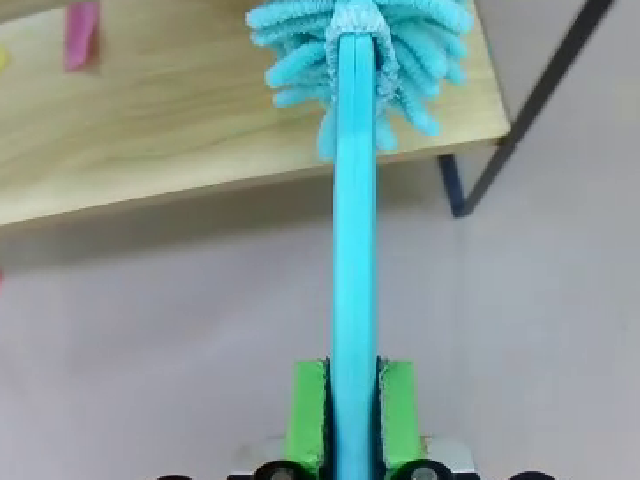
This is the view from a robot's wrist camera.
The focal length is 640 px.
[request] Is the distance from the camera to the point at 89,173 greater than the distance to the point at 445,360? True or false?
[reply] False.
[request] I'd like the distance from the camera to the point at 482,390. In cm, please.
[reply] Roughly 44.1 centimeters.
[request] Is the separation between the point at 94,461 and the camera under 30 centimeters? True or false?
[reply] False.
